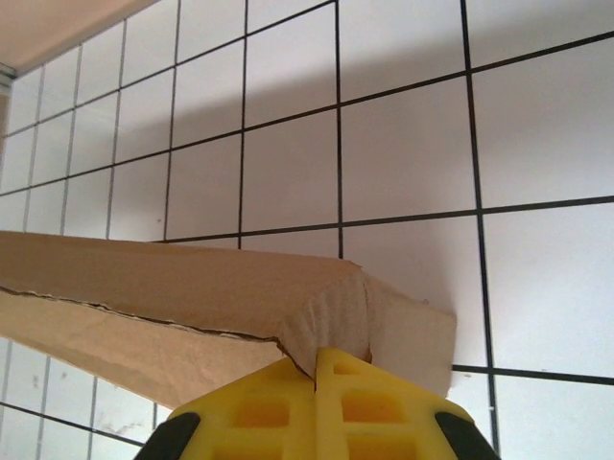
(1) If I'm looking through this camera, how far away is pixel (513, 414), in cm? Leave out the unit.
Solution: 22.3
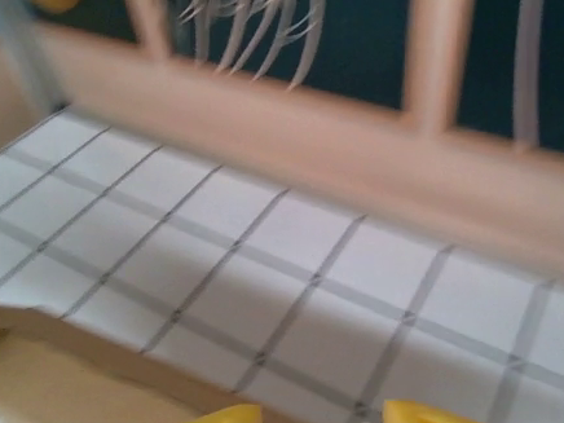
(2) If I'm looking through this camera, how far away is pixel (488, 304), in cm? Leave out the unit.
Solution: 46.6
